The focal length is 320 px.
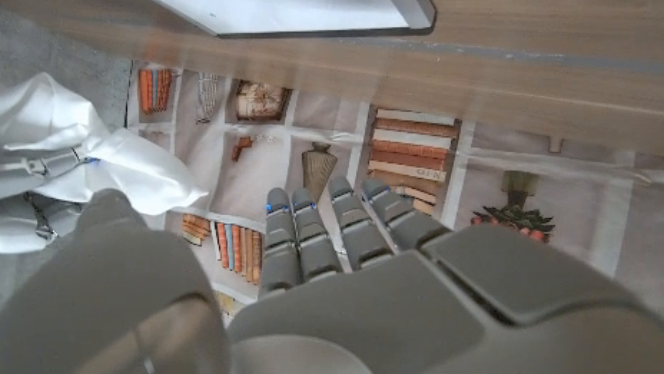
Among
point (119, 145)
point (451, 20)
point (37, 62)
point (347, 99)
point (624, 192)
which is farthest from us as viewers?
point (37, 62)

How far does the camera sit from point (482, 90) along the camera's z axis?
39.5 centimetres

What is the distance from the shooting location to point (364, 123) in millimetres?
608

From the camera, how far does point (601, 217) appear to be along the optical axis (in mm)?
484

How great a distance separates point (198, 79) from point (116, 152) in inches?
21.30

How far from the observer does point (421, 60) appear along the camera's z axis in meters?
0.353

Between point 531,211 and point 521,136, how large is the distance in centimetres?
10.2

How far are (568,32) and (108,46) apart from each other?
2.922ft

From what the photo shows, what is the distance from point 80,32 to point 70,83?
0.215m

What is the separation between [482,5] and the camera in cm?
23.1

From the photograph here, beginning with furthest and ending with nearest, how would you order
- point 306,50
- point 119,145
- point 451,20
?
point 306,50, point 119,145, point 451,20

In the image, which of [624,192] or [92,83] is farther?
[92,83]

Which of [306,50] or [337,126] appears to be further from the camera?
[337,126]

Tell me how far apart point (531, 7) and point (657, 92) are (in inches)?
6.18

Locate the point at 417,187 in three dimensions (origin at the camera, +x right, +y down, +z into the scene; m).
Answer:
(0.138, 0.001, 0.568)

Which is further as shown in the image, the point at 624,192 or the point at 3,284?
the point at 3,284

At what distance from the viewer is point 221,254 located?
2.378ft

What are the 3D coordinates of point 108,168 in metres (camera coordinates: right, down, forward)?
(-0.233, -0.018, 0.298)

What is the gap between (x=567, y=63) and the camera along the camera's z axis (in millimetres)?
288

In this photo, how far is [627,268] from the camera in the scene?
18.43 inches

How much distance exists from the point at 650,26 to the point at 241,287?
68.7 cm

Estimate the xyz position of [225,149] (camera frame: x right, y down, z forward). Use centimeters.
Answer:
(-25.6, -8.1, 72.9)

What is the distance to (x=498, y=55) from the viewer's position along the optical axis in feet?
0.982
